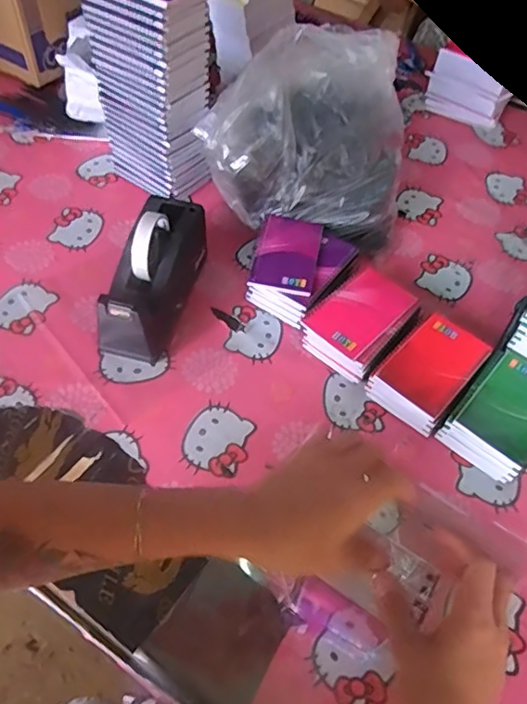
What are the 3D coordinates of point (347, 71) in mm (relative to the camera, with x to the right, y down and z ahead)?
(117, -388, 780)

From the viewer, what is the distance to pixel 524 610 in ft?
1.760

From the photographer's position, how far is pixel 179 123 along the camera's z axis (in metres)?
0.793

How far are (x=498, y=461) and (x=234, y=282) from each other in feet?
1.333

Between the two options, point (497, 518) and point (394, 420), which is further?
point (394, 420)

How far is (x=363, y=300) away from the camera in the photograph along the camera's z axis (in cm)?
68.5

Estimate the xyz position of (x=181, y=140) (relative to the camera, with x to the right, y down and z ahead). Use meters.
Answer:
(-0.118, -0.304, 0.810)

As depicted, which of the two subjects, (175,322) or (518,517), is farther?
(175,322)

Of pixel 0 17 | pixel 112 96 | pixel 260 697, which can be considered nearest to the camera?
pixel 260 697

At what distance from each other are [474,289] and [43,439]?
23.76 inches

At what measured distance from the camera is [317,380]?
68.9 cm

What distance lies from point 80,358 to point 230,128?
34.5 cm

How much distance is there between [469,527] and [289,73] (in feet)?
2.013

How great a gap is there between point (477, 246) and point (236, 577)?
0.603m

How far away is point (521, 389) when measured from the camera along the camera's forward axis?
2.097 ft

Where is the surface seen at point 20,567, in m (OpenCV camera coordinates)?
(-0.149, 0.132, 0.346)

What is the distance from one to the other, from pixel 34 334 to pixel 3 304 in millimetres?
73

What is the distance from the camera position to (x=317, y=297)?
28.17 inches

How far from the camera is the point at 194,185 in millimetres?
878

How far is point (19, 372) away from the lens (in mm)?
676

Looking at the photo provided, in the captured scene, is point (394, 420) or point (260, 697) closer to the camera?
point (260, 697)

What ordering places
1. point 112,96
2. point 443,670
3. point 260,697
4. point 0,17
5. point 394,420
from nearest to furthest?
point 443,670 < point 260,697 < point 394,420 < point 112,96 < point 0,17

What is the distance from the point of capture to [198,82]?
30.55 inches
